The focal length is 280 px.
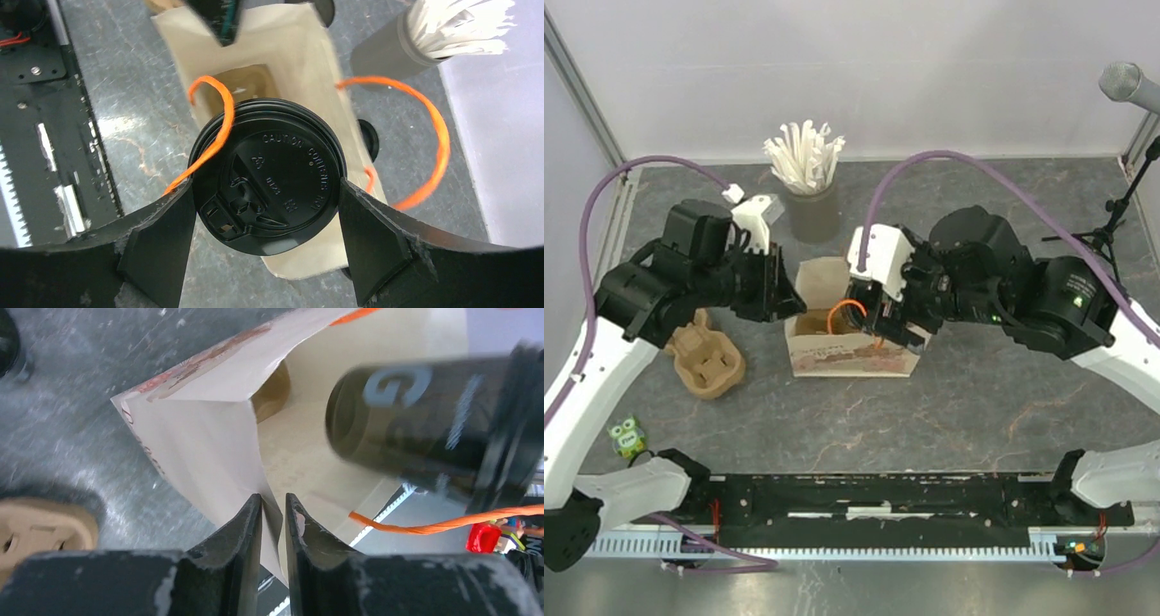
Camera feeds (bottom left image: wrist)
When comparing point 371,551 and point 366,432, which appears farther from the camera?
point 371,551

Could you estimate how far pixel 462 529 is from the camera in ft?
2.286

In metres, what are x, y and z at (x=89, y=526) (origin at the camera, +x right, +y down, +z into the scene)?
(-0.192, 0.066, 0.282)

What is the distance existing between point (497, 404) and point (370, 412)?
0.180 ft

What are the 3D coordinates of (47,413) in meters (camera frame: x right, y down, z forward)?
(-0.262, -0.056, 0.313)

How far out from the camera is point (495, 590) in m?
0.030

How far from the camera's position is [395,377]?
0.486ft

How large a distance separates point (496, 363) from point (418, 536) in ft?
1.969

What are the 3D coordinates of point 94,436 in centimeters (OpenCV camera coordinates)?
(-22.2, -3.2, 33.5)

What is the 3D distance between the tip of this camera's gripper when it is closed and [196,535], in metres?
0.289

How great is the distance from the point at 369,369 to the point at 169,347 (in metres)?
0.295

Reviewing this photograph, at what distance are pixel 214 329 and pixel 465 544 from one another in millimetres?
772

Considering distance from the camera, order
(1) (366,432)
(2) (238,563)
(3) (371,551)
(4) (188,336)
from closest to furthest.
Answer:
(2) (238,563), (1) (366,432), (4) (188,336), (3) (371,551)

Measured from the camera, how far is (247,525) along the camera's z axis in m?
0.097

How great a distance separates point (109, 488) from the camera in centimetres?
34.7

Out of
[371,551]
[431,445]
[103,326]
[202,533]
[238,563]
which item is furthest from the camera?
[371,551]

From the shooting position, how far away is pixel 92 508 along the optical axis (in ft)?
1.118

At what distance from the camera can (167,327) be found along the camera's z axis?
0.361 meters

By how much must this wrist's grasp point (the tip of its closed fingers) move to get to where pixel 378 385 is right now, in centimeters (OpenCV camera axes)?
(5.8, -6.1, 0.2)

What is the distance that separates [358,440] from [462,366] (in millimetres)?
61

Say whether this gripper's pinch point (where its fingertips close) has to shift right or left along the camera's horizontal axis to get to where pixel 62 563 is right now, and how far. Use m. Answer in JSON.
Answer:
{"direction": "left", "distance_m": 0.023}

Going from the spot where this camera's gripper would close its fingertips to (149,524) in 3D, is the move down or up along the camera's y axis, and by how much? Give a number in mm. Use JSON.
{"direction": "down", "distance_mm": 64}

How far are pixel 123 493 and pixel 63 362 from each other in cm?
16.7

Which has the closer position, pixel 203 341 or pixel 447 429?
pixel 447 429

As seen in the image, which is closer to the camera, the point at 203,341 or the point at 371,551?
the point at 203,341

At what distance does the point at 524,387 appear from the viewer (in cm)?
10.7

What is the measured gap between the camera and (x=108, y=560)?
3.3 cm
